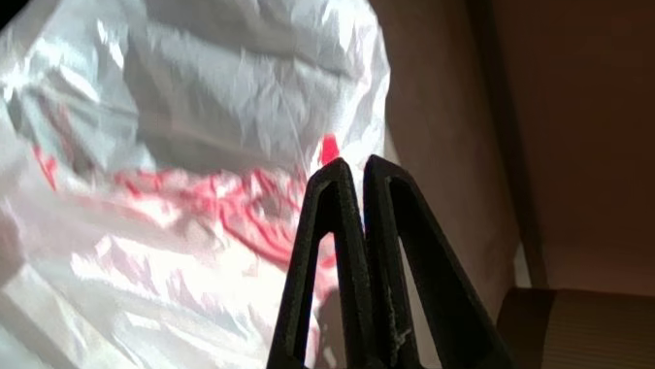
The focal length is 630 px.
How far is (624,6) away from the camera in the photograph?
915 millimetres

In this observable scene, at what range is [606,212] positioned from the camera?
1140 mm

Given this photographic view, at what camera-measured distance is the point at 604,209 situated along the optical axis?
1.14 meters

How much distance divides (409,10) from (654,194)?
20.78 inches

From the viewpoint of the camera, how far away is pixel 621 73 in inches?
38.49

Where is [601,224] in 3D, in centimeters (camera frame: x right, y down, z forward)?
(49.2, 7.4, 116.4)

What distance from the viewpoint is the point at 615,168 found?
42.55 inches

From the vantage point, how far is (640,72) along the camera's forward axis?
963 millimetres

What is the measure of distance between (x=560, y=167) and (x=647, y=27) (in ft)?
0.95

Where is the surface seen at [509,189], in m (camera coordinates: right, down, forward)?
(0.342, 0.011, 1.217)

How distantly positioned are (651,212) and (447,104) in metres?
0.41

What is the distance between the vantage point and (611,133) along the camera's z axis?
1045 millimetres

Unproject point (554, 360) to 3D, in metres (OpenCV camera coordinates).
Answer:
(0.395, 0.309, 1.114)

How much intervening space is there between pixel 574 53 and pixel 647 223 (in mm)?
342

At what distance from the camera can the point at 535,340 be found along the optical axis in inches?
44.91

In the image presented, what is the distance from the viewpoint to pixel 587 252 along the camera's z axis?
121.6 centimetres
